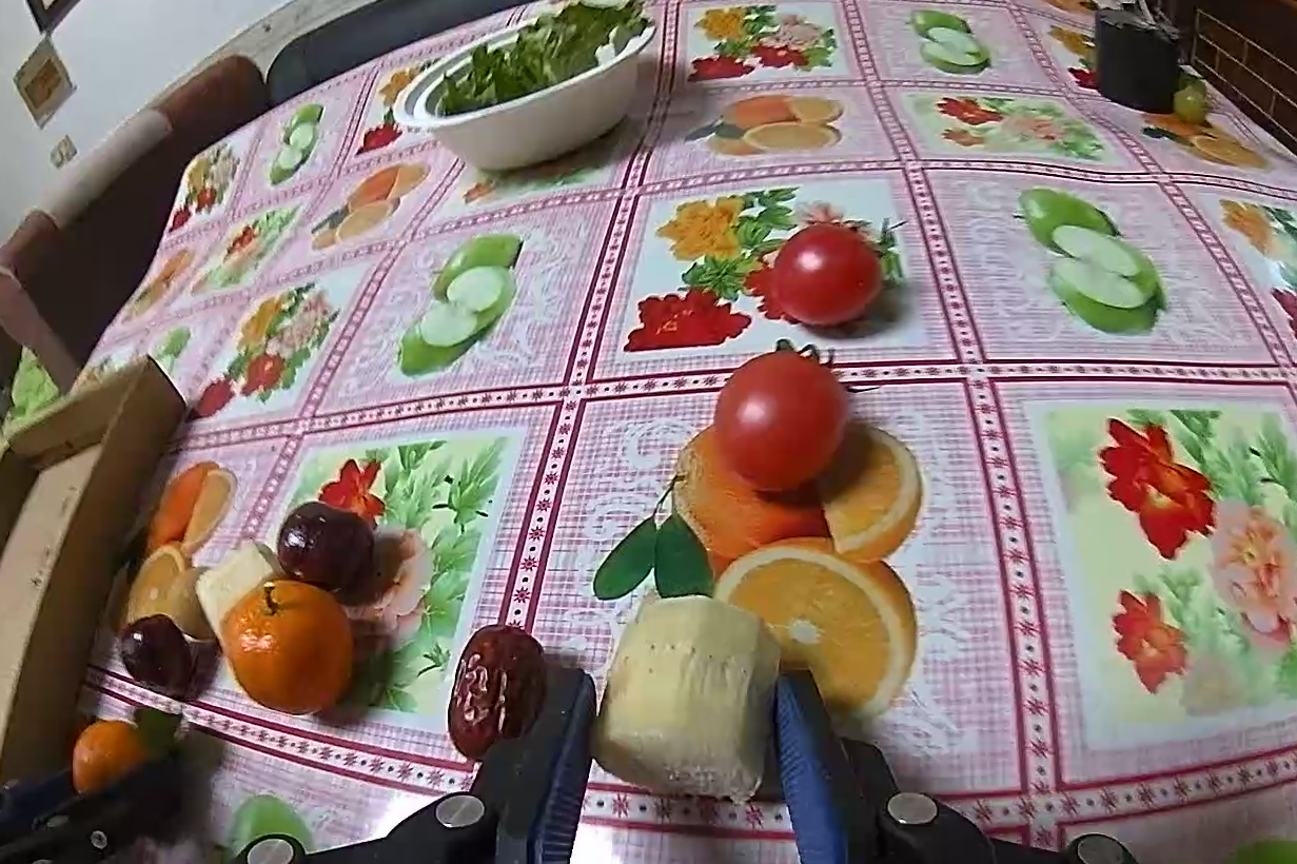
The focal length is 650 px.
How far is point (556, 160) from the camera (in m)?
0.300
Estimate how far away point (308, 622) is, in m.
0.141
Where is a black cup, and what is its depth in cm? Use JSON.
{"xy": [1133, 59], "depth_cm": 23.1}
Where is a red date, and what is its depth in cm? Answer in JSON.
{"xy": [494, 690], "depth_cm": 13.0}
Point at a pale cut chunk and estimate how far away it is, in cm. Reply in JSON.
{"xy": [688, 707], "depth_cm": 11.1}
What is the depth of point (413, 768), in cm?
14.2
